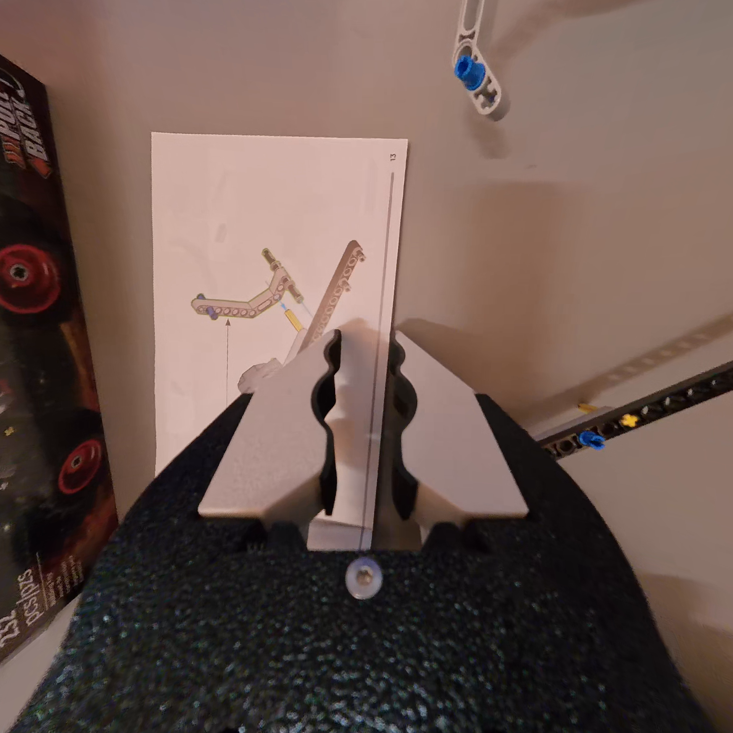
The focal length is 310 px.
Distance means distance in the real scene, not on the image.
the spot at pixel (443, 119) to the spot at pixel (112, 309) straight line ... 19.6 cm
the spot at pixel (443, 119) depth estimate ... 14.3 cm
the spot at pixel (253, 162) camera range ... 15.2 cm
